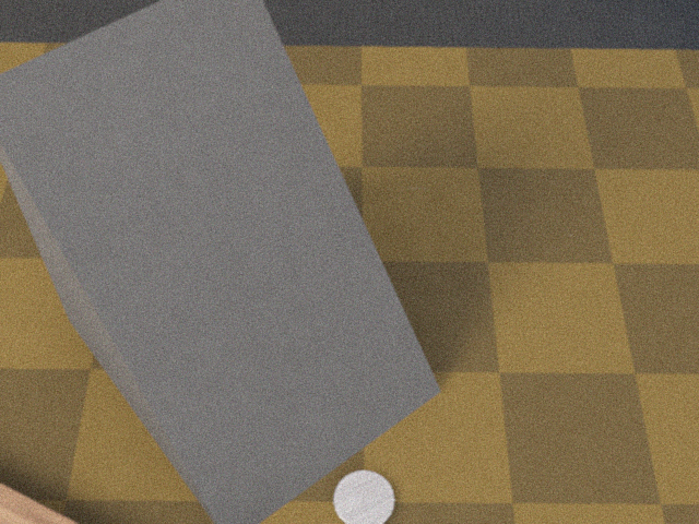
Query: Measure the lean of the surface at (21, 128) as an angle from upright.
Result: 42°
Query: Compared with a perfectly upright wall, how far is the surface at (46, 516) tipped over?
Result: 90°
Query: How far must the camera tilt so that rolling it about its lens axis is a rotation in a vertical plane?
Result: 54°
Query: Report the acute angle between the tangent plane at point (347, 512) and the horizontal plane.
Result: 1°
